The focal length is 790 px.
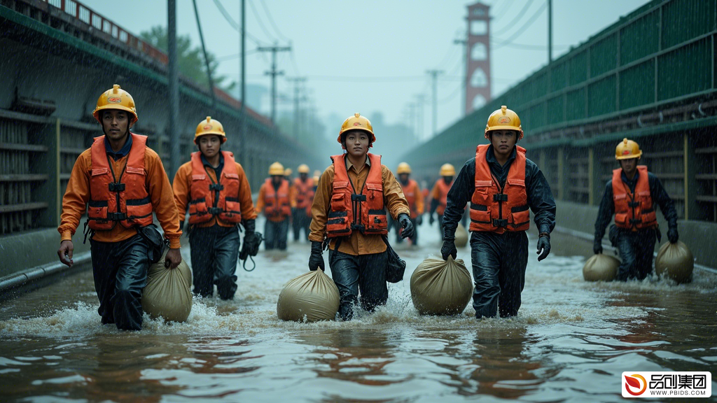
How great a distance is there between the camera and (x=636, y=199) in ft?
34.0

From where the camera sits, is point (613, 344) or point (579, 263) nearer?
point (613, 344)

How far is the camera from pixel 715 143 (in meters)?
12.8

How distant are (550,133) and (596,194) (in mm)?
7542

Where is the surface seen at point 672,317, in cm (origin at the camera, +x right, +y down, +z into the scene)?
(309, 115, 778)

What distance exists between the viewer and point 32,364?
5562mm

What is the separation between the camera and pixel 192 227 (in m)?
9.30

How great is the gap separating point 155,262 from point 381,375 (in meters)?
2.77

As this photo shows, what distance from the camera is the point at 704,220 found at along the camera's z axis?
13.4 m

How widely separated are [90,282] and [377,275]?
18.1 feet

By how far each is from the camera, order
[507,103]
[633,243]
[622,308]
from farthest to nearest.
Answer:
[507,103] → [633,243] → [622,308]

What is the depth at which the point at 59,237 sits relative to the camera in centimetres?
1182

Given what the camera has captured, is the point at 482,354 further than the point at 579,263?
No

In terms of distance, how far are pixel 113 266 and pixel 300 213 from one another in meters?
13.7

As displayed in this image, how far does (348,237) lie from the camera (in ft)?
24.5

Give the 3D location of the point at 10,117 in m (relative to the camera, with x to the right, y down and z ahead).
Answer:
(-5.02, -1.21, 11.43)

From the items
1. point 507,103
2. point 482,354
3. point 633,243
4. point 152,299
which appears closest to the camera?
point 482,354

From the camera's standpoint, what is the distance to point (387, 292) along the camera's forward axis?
7652mm

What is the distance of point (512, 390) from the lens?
15.7 feet

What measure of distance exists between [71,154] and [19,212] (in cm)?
293

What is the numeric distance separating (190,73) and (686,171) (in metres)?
60.7

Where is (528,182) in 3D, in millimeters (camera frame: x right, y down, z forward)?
(1568, -171, 7281)

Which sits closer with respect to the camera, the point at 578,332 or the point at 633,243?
the point at 578,332
